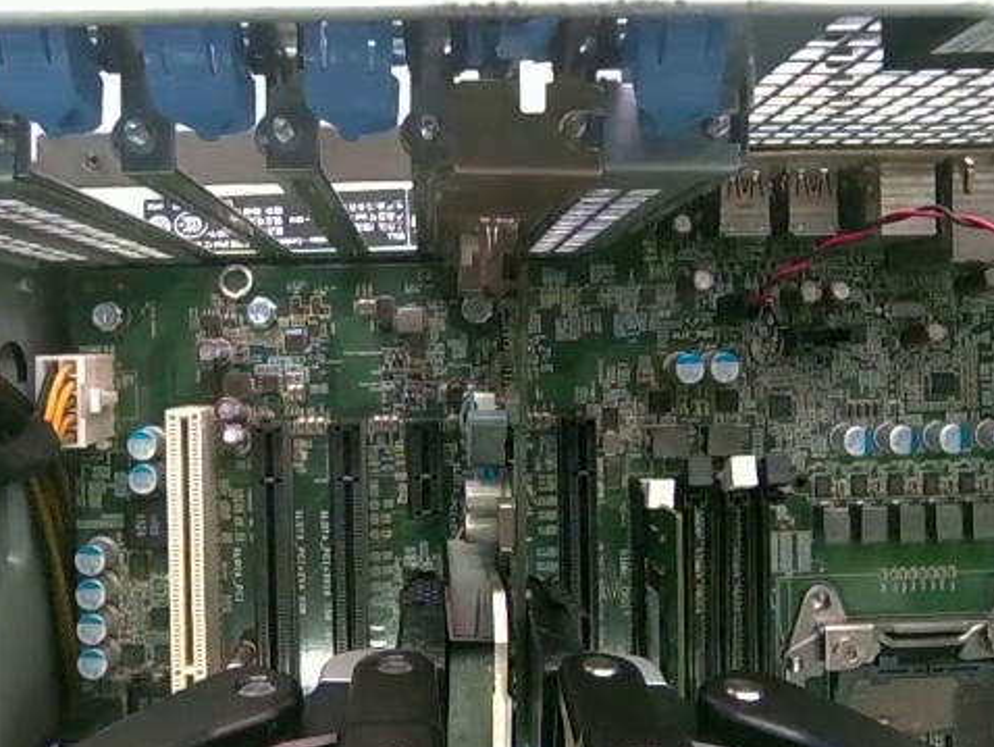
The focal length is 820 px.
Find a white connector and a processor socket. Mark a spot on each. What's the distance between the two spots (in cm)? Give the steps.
White connector: at (188, 548), depth ≈ 20.8 cm
Processor socket: at (913, 641), depth ≈ 22.2 cm
Gap in the image plane ≈ 19.6 cm
Depth gap = 22.2 − 20.8 = 1.4 cm
Total distance = √(gap in the image plane² + depth gap²) = √(19.6² + 1.4²) = 19.6 cm
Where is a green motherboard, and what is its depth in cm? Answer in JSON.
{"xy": [820, 358], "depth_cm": 22.4}
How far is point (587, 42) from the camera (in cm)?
10.7
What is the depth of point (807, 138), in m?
0.184
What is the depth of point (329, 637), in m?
0.219
